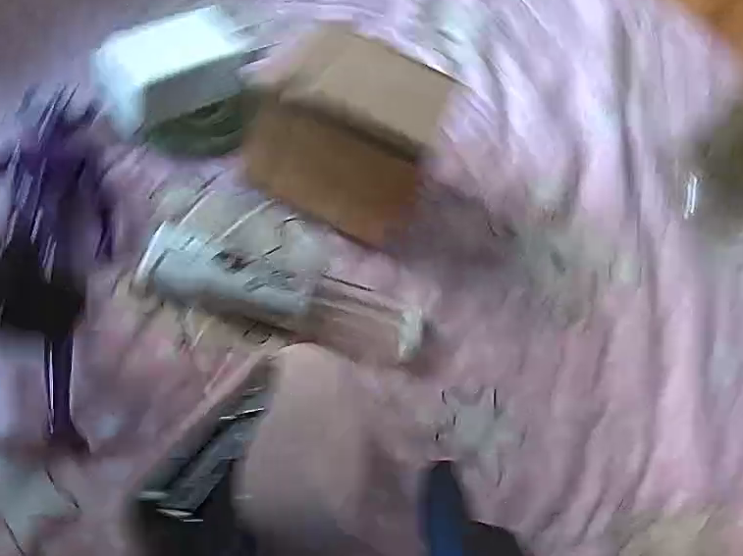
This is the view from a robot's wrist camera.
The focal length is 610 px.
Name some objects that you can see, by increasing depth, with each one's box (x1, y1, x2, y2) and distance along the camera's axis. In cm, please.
- clear plastic tube: [135, 223, 424, 365], 16.0 cm
- brown cardboard box: [244, 25, 457, 245], 16.0 cm
- white small box: [93, 7, 254, 139], 16.5 cm
- green round object: [146, 92, 253, 159], 19.2 cm

